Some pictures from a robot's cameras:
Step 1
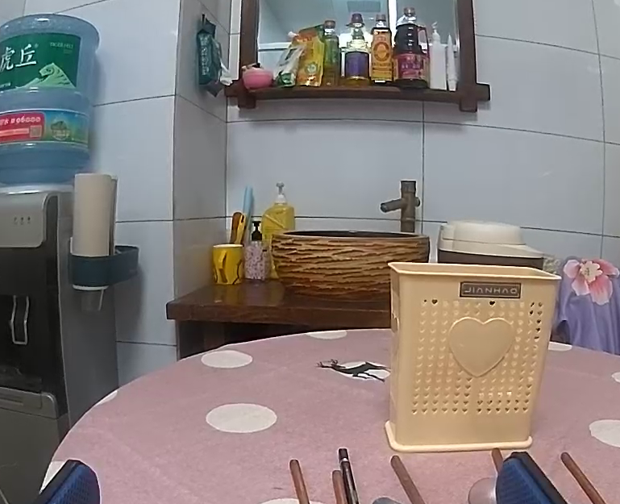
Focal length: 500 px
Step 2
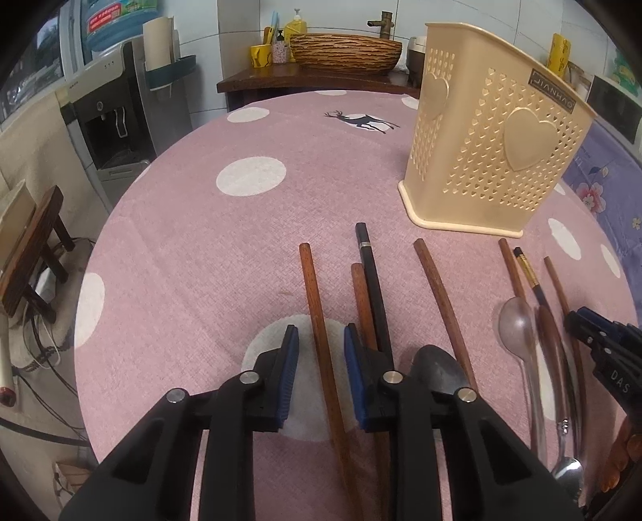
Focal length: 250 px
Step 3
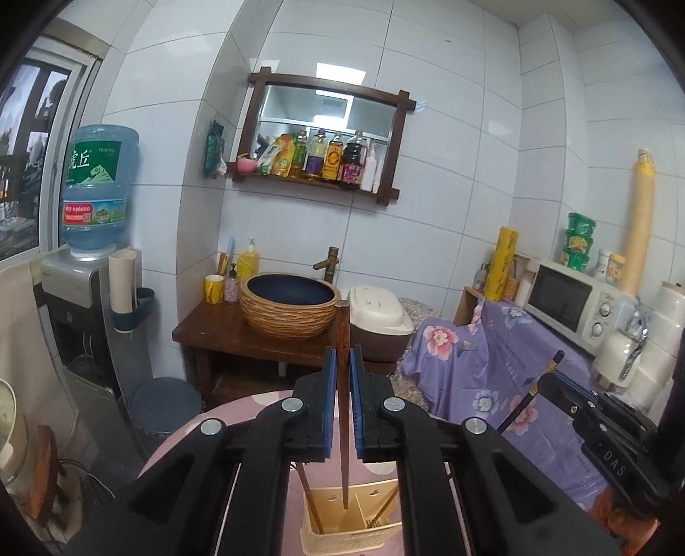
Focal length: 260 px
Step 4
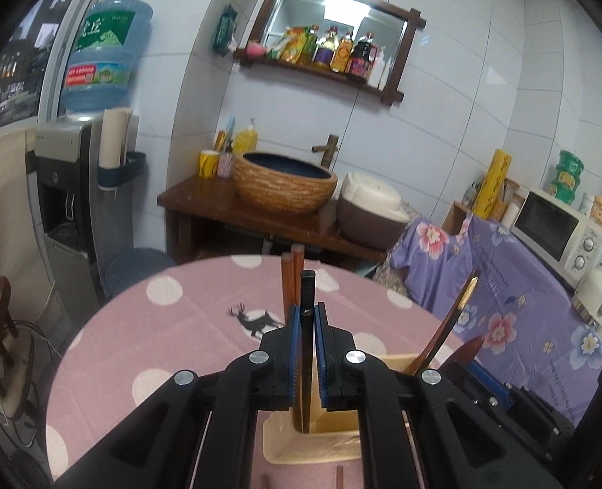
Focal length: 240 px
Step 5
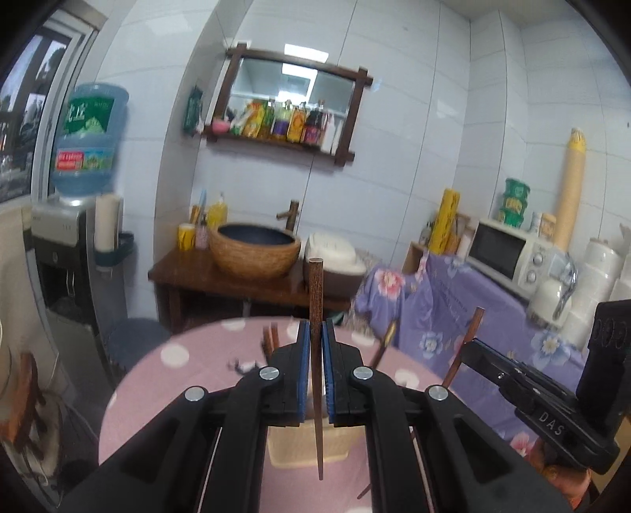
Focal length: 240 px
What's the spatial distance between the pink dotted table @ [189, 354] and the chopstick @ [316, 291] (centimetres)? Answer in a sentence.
The pink dotted table @ [189, 354] and the chopstick @ [316, 291] are 48.2 cm apart.
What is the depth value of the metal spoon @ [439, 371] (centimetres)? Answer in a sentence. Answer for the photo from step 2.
The range from the camera to the metal spoon @ [439, 371] is 10.0 cm.
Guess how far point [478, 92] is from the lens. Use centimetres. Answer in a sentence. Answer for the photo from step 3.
Looking through the camera, point [478, 92] is about 99.3 cm away.
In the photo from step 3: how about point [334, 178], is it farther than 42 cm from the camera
Yep
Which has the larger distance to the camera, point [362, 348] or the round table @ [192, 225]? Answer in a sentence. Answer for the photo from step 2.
Ranking point [362, 348] and the round table @ [192, 225] by depth, the farther comes out as the round table @ [192, 225].
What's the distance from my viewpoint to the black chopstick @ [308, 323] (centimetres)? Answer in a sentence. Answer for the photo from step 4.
As far as I can tell, the black chopstick @ [308, 323] is 11.9 cm from the camera.
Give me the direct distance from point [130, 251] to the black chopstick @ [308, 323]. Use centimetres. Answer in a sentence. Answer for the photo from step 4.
Between point [130, 251] and the black chopstick @ [308, 323], the distance is 95.6 cm.
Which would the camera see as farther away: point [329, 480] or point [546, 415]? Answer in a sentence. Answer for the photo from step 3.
Of point [329, 480] and point [546, 415], the one sitting further away is point [546, 415].
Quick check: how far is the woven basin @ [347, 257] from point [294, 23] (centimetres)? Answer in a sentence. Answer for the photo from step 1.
The actual distance between the woven basin @ [347, 257] and point [294, 23] is close to 86.1 cm.
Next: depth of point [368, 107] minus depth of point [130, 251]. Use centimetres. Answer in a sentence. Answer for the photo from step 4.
Relative to point [130, 251], point [368, 107] is further back by 16.6 cm.
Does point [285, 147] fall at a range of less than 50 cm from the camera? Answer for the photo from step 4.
Nope
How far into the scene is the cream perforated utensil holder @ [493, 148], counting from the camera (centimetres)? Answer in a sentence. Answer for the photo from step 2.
Measured from the camera, the cream perforated utensil holder @ [493, 148] is 11.8 cm away.
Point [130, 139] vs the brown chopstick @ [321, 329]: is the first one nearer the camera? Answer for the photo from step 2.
Nope
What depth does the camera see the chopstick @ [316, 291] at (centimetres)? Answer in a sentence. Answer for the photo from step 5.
From where the picture was taken, the chopstick @ [316, 291] is about 12.1 cm away.
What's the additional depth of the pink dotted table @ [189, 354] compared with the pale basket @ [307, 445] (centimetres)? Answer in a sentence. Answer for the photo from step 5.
Measured from the camera, the pink dotted table @ [189, 354] sits behind the pale basket @ [307, 445] by 20.2 cm.
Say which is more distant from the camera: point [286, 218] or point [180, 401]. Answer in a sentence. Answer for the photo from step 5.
Between point [286, 218] and point [180, 401], the greater distance from the camera belongs to point [286, 218].
